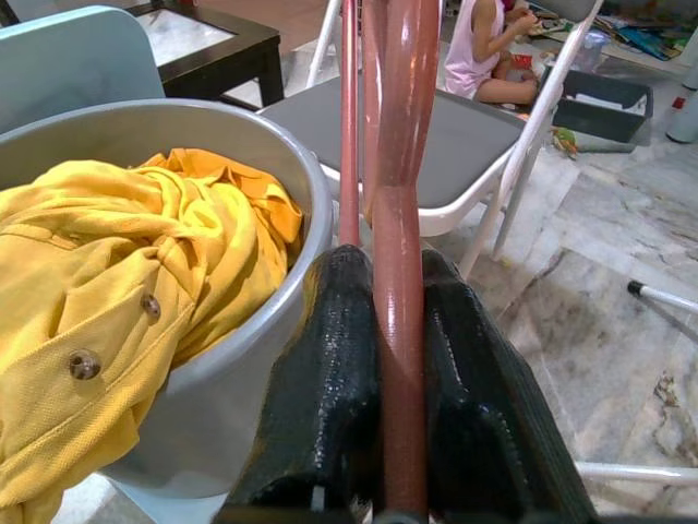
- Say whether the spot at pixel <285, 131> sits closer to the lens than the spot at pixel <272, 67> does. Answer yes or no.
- Yes
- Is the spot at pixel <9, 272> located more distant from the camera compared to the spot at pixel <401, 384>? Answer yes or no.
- Yes
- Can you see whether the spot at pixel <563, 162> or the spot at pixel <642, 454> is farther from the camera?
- Depth comparison of the spot at pixel <563, 162> and the spot at pixel <642, 454>: the farther is the spot at pixel <563, 162>.
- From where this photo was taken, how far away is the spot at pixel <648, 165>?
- The camera sees the spot at pixel <648, 165> at a depth of 135.1 cm.
